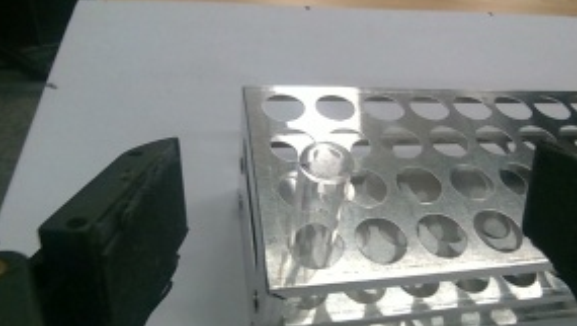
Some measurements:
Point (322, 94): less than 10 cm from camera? no
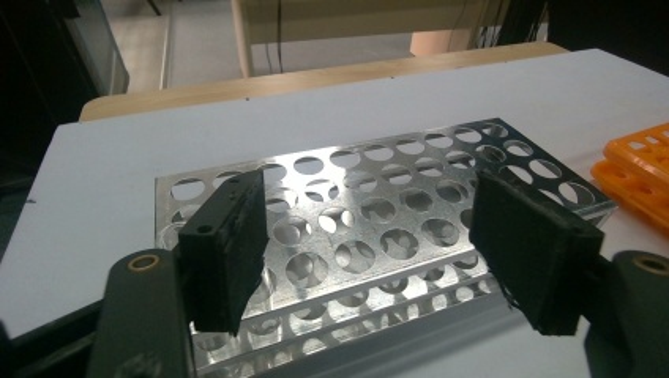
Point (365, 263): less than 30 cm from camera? yes
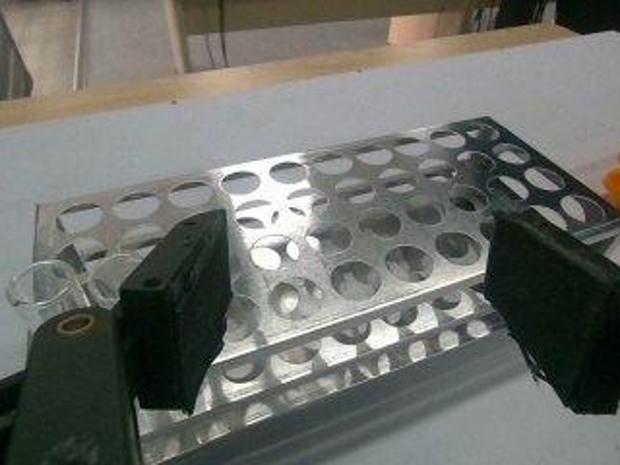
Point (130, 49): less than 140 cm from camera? no
